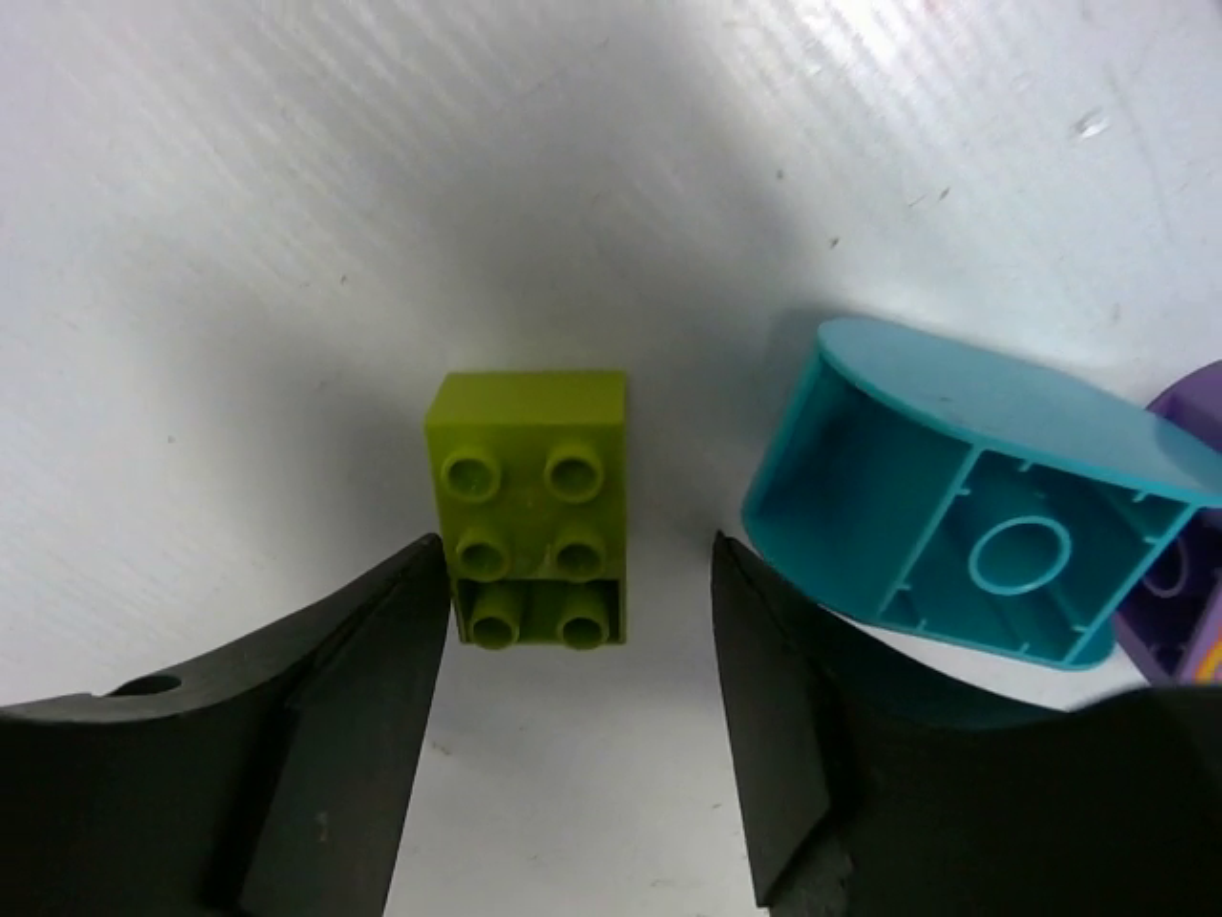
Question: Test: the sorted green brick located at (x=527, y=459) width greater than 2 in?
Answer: No

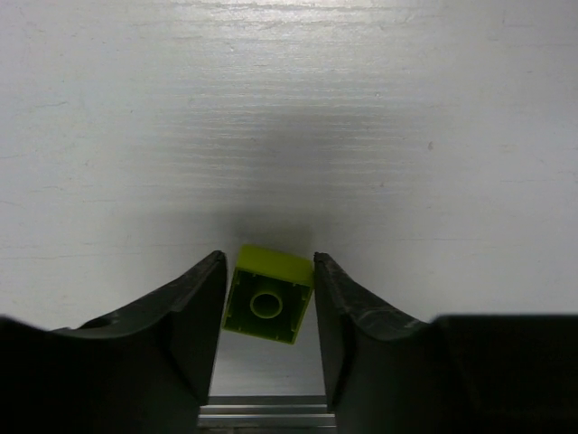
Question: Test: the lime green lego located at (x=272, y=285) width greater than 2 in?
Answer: No

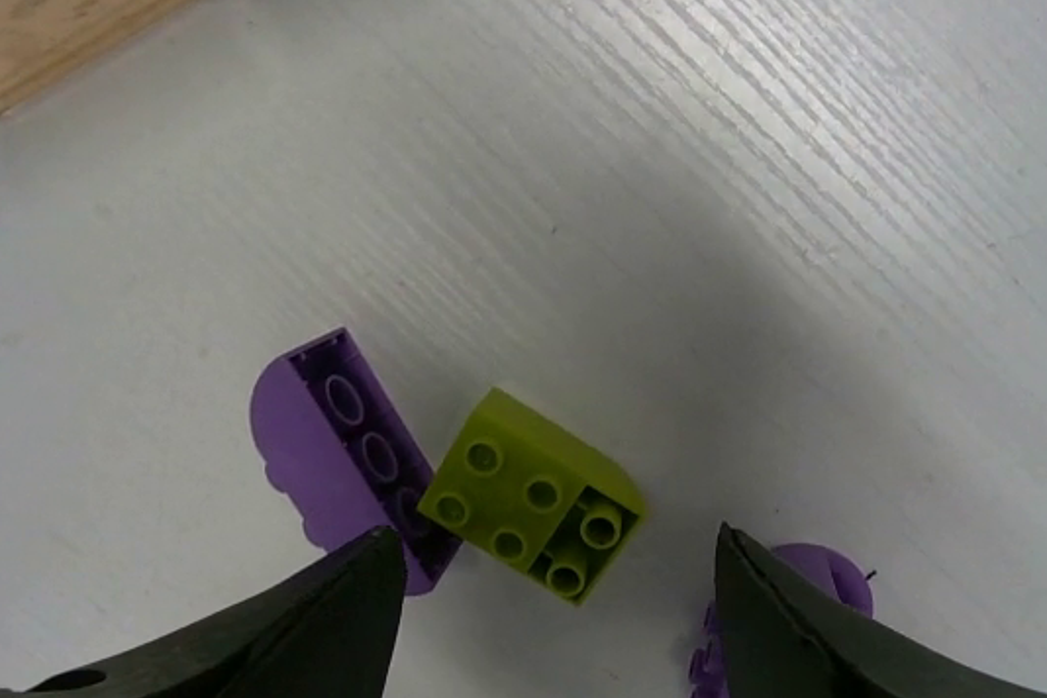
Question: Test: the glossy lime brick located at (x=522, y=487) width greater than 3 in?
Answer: No

